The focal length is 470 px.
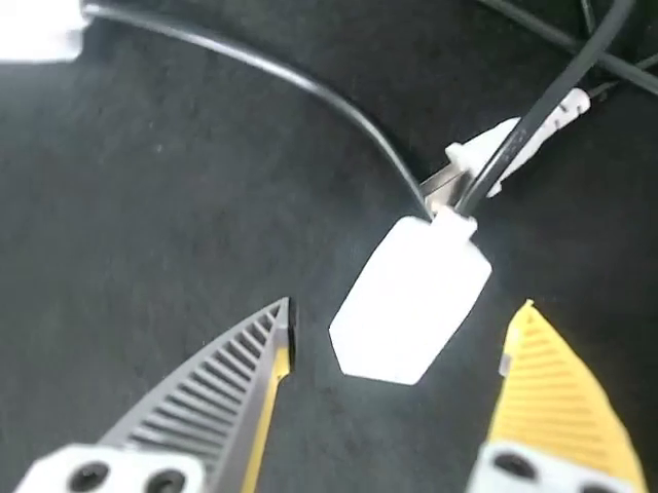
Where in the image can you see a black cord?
(536,113)

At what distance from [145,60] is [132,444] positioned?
0.12 meters

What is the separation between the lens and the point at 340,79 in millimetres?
145

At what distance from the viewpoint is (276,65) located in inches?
5.74

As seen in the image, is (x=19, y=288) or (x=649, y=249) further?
(x=19, y=288)

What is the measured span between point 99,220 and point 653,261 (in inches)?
7.24

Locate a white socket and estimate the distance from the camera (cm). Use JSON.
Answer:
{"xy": [410, 302], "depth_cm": 12.7}

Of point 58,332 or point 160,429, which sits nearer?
point 160,429

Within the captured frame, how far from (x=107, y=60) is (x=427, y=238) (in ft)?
0.38

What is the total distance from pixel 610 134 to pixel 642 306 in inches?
2.22

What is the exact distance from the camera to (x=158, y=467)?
71mm

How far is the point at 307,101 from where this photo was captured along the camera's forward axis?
0.15 m

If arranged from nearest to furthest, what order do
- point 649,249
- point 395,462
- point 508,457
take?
1. point 508,457
2. point 649,249
3. point 395,462

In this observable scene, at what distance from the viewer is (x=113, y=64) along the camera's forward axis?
152mm

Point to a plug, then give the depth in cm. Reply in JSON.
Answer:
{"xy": [481, 151], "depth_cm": 14.0}

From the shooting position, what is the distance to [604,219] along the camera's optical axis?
0.477 ft

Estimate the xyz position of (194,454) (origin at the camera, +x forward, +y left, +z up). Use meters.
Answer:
(0.078, 0.020, -0.036)

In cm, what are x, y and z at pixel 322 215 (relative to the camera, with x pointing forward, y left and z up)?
(15.6, -0.1, 0.8)

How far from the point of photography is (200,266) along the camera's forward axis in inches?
6.51

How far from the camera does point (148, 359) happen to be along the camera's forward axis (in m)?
0.18
